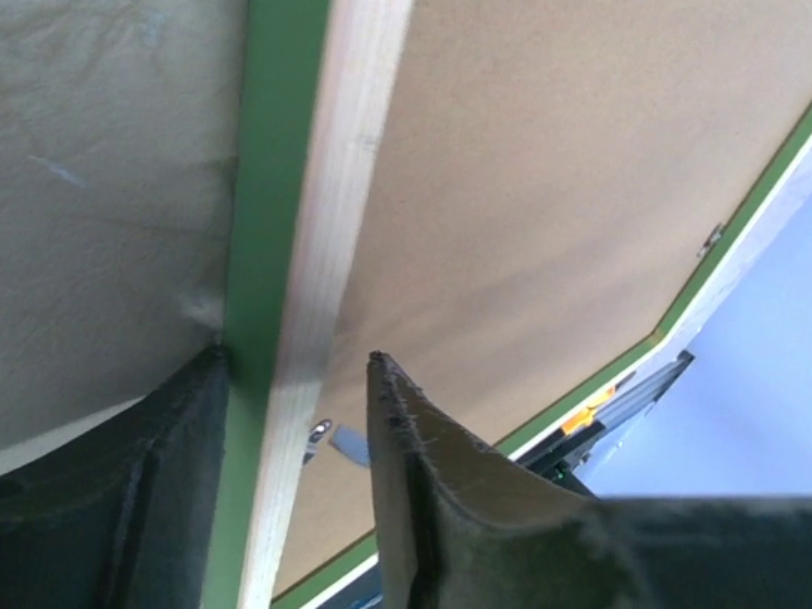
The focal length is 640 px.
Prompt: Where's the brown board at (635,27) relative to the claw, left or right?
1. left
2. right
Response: 2

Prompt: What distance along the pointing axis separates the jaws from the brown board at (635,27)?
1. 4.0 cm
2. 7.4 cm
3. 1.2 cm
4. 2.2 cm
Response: 2

